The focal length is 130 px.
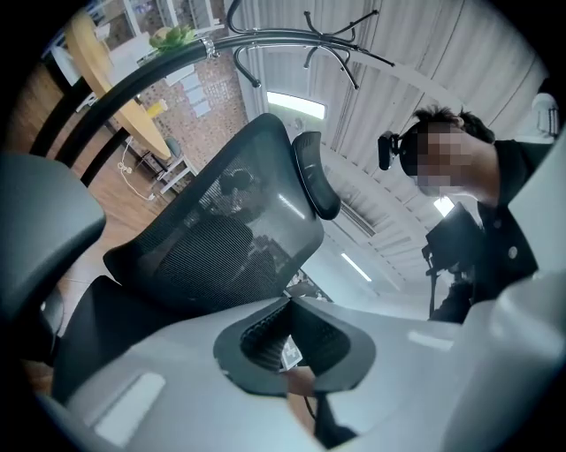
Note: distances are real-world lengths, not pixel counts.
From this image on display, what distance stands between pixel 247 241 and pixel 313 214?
278 millimetres

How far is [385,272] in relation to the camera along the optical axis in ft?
9.19

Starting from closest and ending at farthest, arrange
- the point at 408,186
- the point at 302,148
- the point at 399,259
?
the point at 302,148, the point at 408,186, the point at 399,259

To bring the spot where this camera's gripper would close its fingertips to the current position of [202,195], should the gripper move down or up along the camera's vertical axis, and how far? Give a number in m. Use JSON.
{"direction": "up", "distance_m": 0.112}

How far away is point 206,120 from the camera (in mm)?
1749

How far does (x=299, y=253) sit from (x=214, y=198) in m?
0.34

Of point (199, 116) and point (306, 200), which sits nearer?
point (306, 200)

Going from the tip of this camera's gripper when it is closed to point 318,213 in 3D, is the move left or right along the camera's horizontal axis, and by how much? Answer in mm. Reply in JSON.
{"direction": "right", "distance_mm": 111}

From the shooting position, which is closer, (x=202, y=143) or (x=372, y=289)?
(x=202, y=143)

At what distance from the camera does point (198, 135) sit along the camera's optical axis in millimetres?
1840

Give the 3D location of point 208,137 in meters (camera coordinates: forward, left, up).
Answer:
(1.987, 1.459, 1.709)

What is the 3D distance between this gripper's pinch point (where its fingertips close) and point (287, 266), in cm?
33.3

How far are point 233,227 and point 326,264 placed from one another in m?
4.14

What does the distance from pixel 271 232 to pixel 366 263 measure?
3748mm

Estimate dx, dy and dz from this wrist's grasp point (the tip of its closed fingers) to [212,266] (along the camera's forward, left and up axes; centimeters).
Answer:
(13.6, 15.8, -2.3)

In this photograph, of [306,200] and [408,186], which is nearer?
[306,200]

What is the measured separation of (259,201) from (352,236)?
3040 millimetres

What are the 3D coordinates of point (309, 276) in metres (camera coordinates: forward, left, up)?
(4.030, -0.734, -1.521)

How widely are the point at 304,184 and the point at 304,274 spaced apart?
4.08 meters

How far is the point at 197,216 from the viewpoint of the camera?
0.21 meters

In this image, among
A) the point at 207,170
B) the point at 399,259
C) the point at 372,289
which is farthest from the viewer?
the point at 372,289

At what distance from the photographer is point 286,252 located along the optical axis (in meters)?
0.42

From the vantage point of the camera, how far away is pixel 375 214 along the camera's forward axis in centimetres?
229.2

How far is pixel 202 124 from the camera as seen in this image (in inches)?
68.98

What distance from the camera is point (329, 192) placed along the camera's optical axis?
50.5 centimetres

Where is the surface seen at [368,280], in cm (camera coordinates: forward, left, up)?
(317.1, -222.2, -141.1)

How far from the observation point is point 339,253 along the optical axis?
3901 mm
